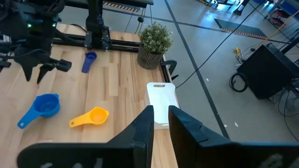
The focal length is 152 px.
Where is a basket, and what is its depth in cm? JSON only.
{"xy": [160, 105], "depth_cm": 65.2}
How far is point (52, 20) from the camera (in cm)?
40.8
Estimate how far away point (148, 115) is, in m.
0.09
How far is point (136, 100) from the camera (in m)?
0.70
